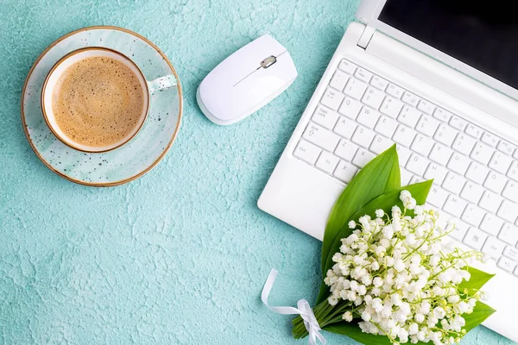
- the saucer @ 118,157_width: 14.3 cm.
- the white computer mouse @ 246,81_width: 5.3 cm.
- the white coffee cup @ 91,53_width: 9.0 cm.
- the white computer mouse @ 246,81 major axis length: 9.2 cm.
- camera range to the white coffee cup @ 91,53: 67.3 cm.
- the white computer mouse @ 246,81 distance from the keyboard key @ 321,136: 8.3 cm.
